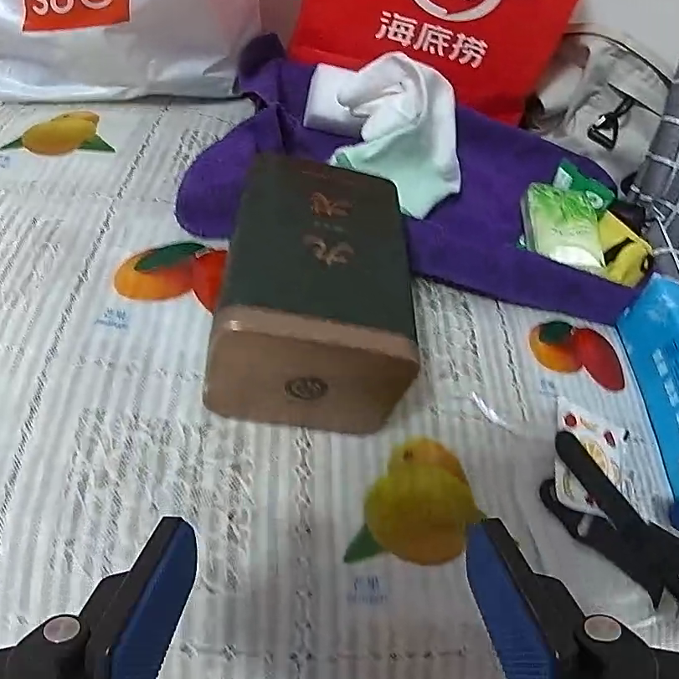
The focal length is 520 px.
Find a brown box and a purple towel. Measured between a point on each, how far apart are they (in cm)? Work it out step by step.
Brown box: pixel (314, 340), depth: about 18.3 cm
Purple towel: pixel (463, 245), depth: about 28.6 cm
Gap in the image plane: about 10.7 cm
Depth gap = 28.6 - 18.3 = 10.3 cm
Distance = sqrt(gap in the image plane^2 + depth gap^2) = sqrt(10.7^2 + 10.3^2) = 14.9 cm
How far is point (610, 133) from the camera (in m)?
0.42
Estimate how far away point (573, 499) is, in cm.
24.5
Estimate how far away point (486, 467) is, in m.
0.25
